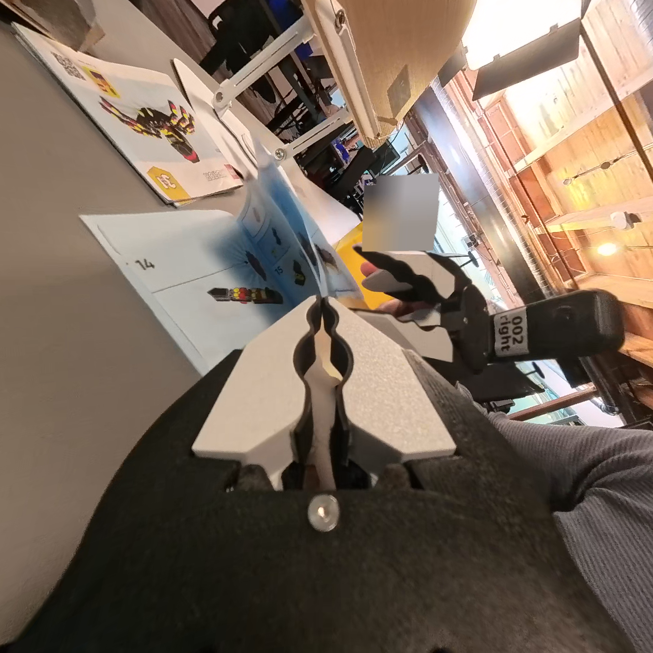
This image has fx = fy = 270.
- Depth of the grey table seen at column 53, row 247 from the viewer?
- 4.3 inches
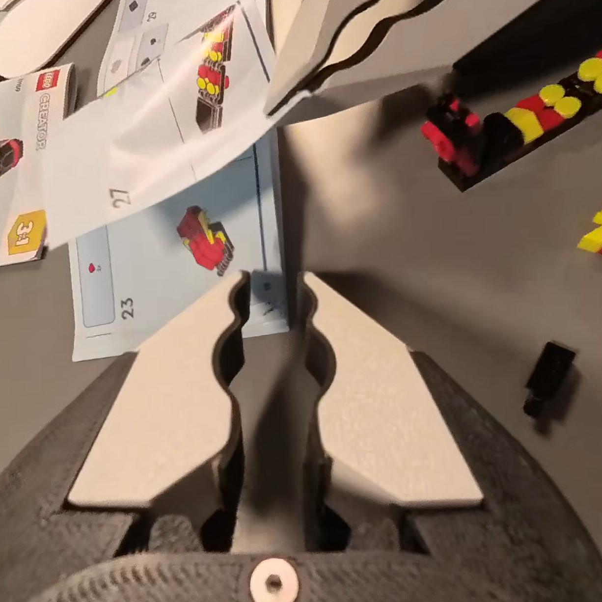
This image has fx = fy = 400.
- Depth of the open instruction booklet seen at column 175, row 253 from the viewer?
- 6.7 inches
